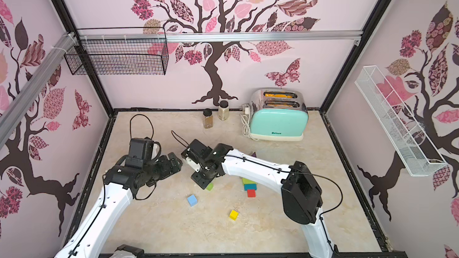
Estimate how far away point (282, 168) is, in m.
0.55
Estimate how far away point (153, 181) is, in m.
0.68
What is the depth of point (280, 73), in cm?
112.0
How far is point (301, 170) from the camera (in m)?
0.53
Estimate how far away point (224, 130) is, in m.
1.16
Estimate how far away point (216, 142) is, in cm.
110.4
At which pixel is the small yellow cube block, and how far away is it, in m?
(234, 215), 0.857 m
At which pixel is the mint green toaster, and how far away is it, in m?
(281, 114), 1.002 m
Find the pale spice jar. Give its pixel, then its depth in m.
(223, 108), 1.134 m
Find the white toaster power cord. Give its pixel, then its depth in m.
(246, 120), 1.078 m
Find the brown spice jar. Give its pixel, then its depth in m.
(208, 122), 1.127 m
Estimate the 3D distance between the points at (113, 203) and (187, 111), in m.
0.81
